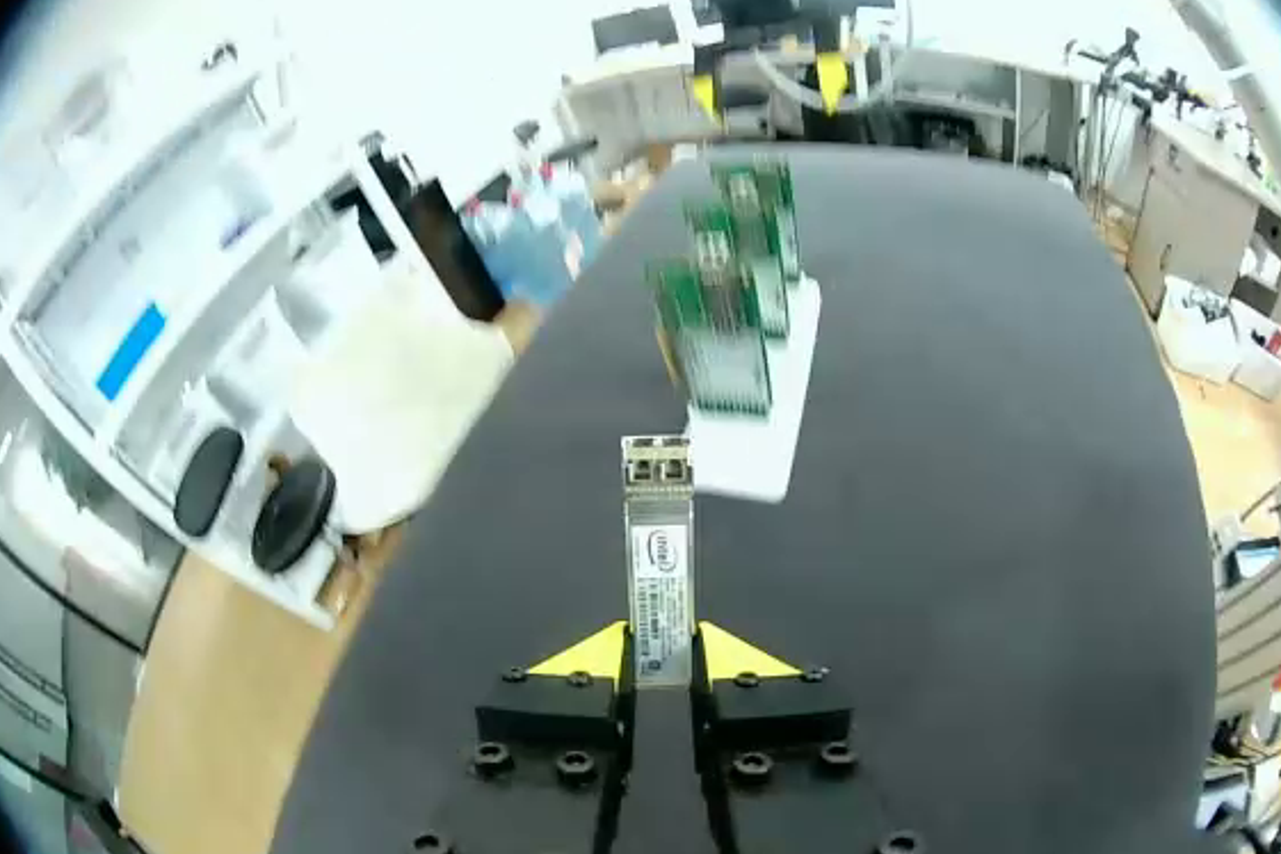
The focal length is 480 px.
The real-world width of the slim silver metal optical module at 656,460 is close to 1.4 cm.
